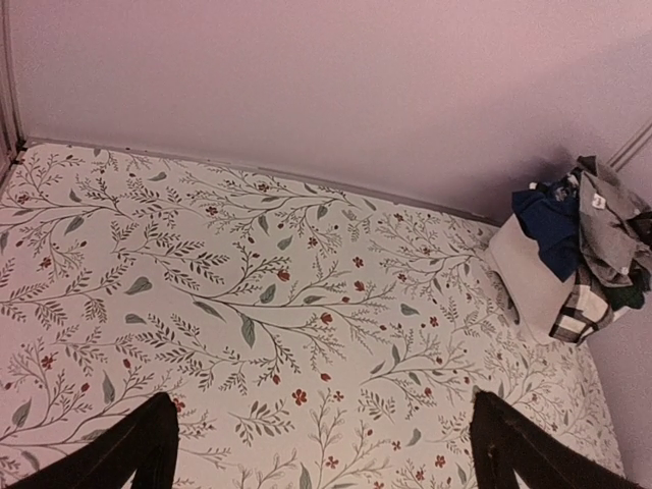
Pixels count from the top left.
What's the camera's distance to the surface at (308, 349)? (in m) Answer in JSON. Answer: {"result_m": 0.379}
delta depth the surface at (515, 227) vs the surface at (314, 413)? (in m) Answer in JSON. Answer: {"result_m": 0.217}
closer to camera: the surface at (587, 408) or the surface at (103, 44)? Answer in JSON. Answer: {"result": "surface at (103, 44)"}
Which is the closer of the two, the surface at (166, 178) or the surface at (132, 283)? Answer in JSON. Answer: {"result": "surface at (132, 283)"}
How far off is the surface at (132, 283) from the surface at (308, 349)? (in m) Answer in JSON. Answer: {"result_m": 0.209}
